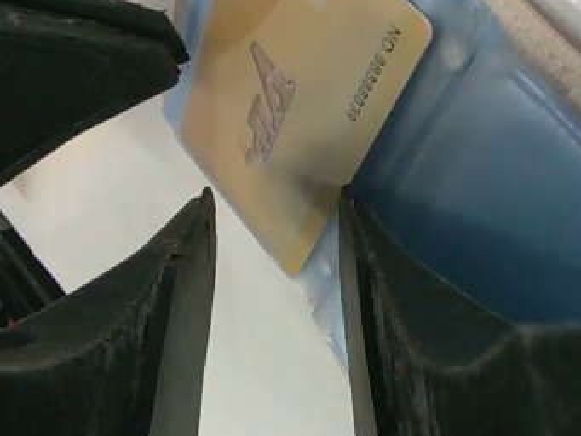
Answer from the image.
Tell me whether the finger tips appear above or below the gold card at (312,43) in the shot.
Below.
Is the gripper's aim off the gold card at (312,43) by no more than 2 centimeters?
No.
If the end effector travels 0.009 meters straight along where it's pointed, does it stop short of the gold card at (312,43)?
Yes.
